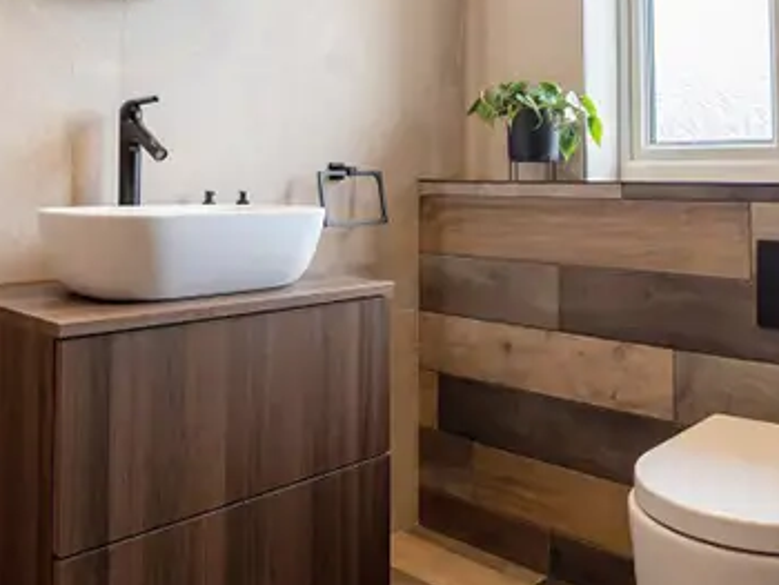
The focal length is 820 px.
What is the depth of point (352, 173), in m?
1.982
